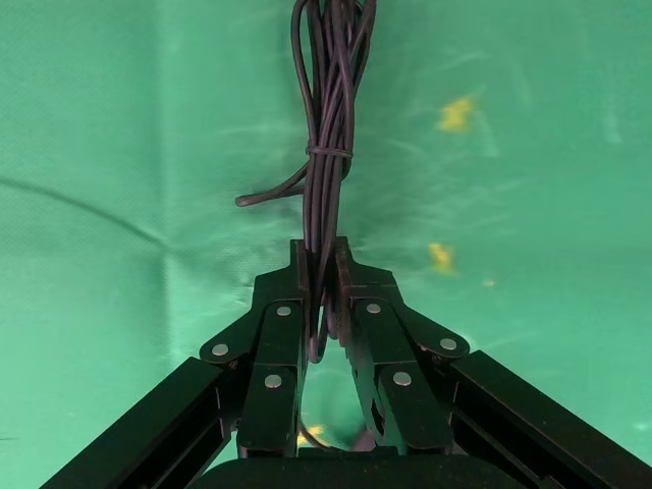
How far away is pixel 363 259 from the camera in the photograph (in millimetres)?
191

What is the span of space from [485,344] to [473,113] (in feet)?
0.35

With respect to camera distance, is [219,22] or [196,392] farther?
[219,22]

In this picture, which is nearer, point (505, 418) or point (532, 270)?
point (505, 418)

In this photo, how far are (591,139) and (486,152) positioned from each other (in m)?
0.05

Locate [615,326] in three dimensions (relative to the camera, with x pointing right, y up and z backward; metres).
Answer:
(0.142, -0.041, -0.228)

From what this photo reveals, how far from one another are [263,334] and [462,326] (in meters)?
0.13

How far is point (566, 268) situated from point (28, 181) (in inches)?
9.09

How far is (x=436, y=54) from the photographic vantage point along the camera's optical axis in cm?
17.4

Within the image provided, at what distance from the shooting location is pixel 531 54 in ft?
0.60

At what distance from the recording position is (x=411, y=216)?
0.623 feet

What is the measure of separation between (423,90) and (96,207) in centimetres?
13.4

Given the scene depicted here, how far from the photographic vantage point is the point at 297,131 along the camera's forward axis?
171 millimetres

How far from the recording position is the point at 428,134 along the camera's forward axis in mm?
182

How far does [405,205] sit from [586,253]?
9.2cm

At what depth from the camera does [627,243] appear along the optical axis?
217 mm

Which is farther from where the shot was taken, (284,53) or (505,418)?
(284,53)

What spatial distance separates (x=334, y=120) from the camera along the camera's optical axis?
0.443ft

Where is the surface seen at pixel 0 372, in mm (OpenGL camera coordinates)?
(-135, -53, -173)

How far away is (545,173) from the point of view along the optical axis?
0.20 metres

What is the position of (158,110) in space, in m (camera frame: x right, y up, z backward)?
(-0.061, 0.049, -0.158)
